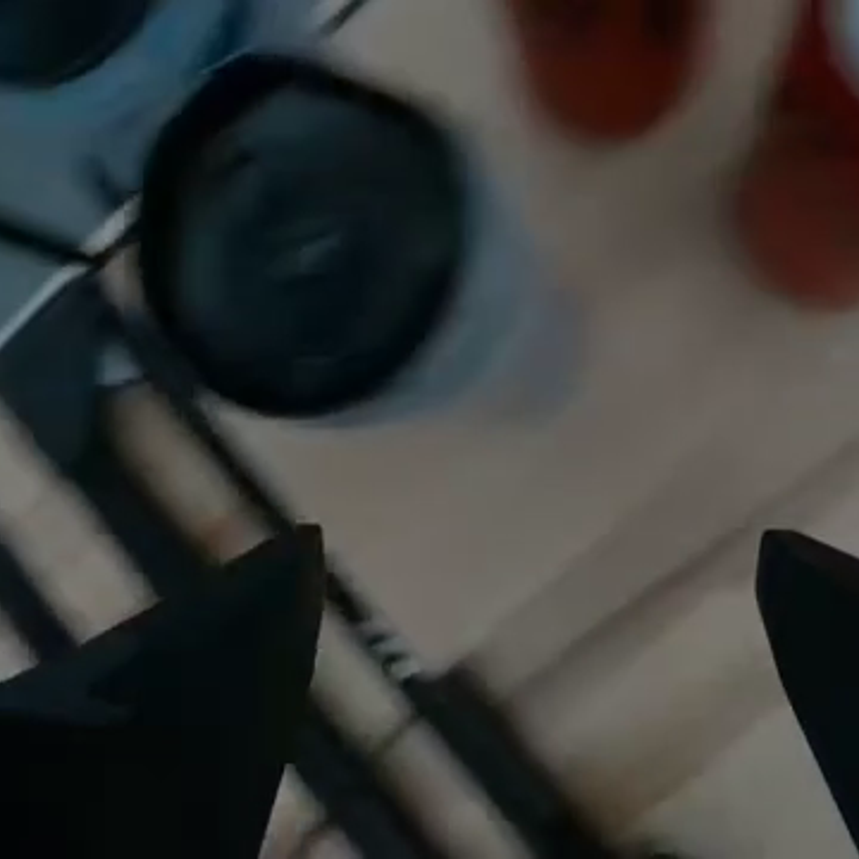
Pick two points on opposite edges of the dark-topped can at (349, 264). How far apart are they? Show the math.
Actual size ≈ 4.9 cm
Opposite edges: (349, 79), (349, 423)
Size in pixels = 423 − 79 = 344 px
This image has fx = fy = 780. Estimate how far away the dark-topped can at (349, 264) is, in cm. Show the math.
Depth = focal length × actual size / size in pixels = 780 × 4.9 / 344 = 11.1 cm
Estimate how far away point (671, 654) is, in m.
0.29
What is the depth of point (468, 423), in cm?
26.3
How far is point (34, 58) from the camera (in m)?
0.12
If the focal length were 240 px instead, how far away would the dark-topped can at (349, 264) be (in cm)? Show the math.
Depth = focal length × actual size / size in pixels = 240 × 4.9 / 344 = 3.4 cm
